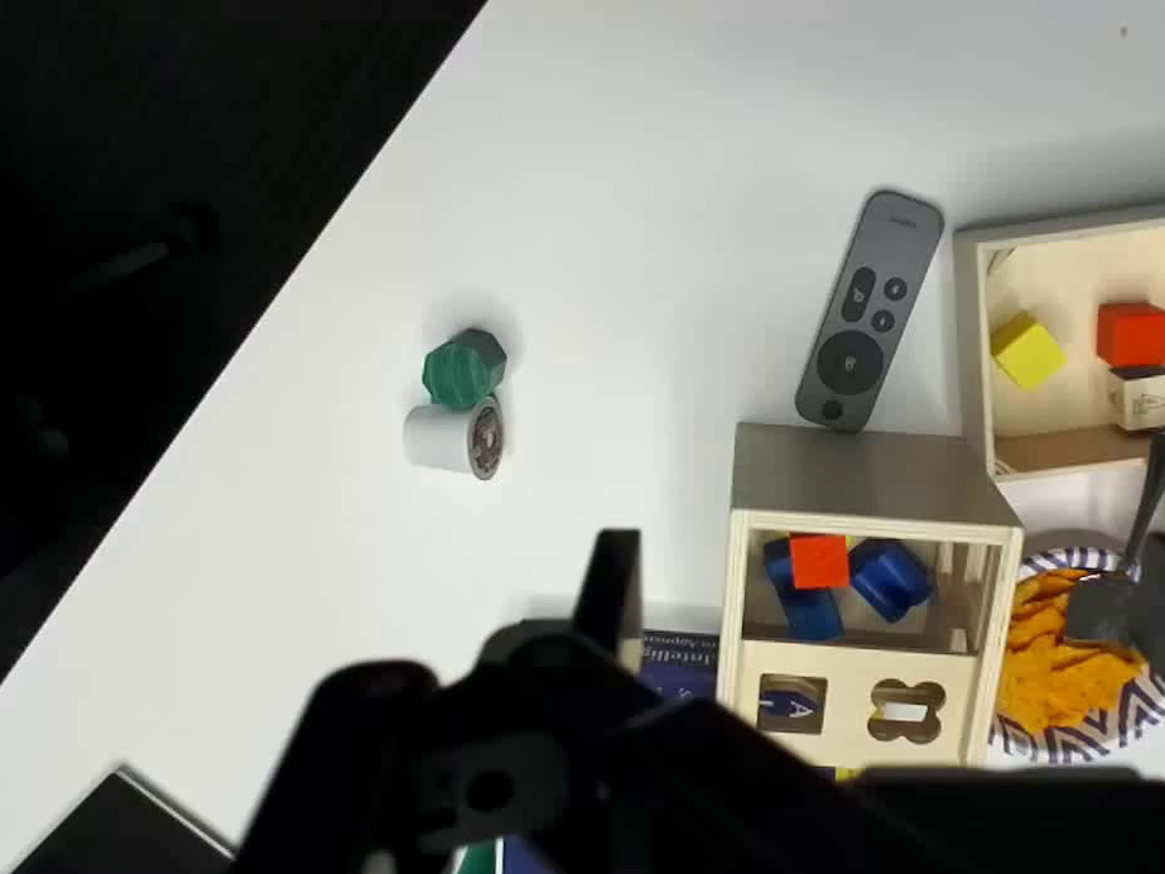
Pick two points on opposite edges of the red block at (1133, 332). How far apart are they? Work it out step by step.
Physical span ≈ 3.5 cm
Endpoints: (1133, 302), (1133, 365)
Span in the image = 365 − 302 = 63 px
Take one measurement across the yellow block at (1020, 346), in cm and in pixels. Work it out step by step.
Physical span ≈ 3.8 cm
Endpoints: (1002, 326), (1048, 377)
Span in the image = √((1048 − 1002)² + (377 − 326)²) = 69 px
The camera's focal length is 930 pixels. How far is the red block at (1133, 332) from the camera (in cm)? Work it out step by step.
Depth = focal length × physical span / span in the image = 930 × 3.5 / 63 = 51.7 cm
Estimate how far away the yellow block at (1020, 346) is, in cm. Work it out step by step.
Depth = focal length × physical span / span in the image = 930 × 3.8 / 69 = 51.2 cm
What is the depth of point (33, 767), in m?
0.69
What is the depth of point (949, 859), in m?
0.07
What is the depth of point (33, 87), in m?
1.27
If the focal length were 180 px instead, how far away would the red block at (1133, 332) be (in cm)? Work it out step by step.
Depth = focal length × physical span / span in the image = 180 × 3.5 / 63 = 10.0 cm
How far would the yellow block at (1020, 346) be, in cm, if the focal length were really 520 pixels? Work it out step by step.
Depth = focal length × physical span / span in the image = 520 × 3.8 / 69 = 28.6 cm
